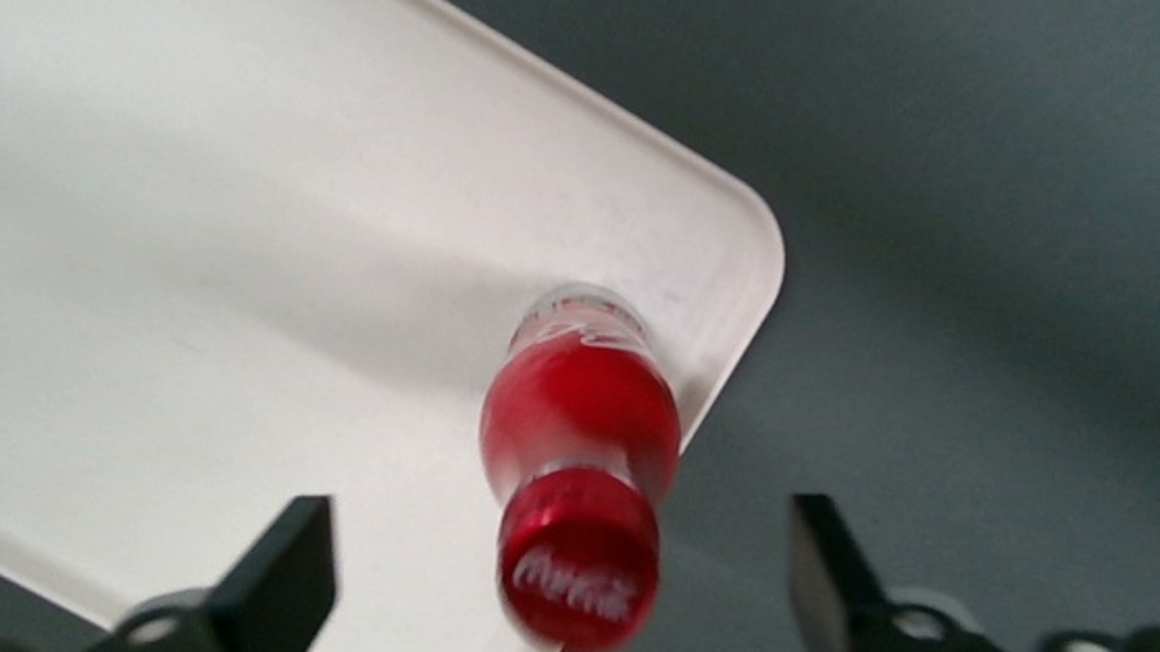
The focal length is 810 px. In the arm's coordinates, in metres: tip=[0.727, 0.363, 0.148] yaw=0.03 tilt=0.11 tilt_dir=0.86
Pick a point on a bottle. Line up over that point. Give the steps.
Bottle: at (582, 430)
Where the gripper would land: (553, 513)
Offset right in the picture ≈ 0.007 m
Offset up in the picture ≈ 0.008 m
Picture right, in the arm's axes = (cos(yaw), sin(yaw)) = (cos(0.03), sin(0.03)) = (1.000, 0.030)
Picture up, in the arm's axes = (-sin(yaw), cos(yaw)) = (-0.030, 1.000)
Move = offset right × picture right + offset up × picture up = 0.007 × (1.000, 0.030) + 0.008 × (-0.030, 1.000) = (0.007, 0.008) m
Target = tip + move = (0.727, 0.363) + (0.007, 0.008) = (0.734, 0.371) m
Length of the move = √(0.007² + 0.008²) = 0.011 m
Already lined up (within 0.02 m)? 0.011 < 0.02, so yes
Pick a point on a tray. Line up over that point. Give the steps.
Tray: at (253, 196)
Where the gripper would land: (553, 513)
Offset right in the picture ≈ -0.111 m
Offset up in the picture ≈ 0.065 m
Picture right, in the arm's axes = (cos(yaw), sin(yaw)) = (cos(0.03), sin(0.03)) = (1.000, 0.030)
Picture up, in the arm's axes = (-sin(yaw), cos(yaw)) = (-0.030, 1.000)
Move = offset right × picture right + offset up × picture up = -0.111 × (1.000, 0.030) + 0.065 × (-0.030, 1.000) = (-0.113, 0.062) m
Target = tip + move = (0.727, 0.363) + (-0.113, 0.062) = (0.614, 0.425) m
Length of the move = √((-0.113)² + 0.062²) = 0.129 m
Already lined up (within 0.02 m)? 0.129 ≥ 0.02, so no
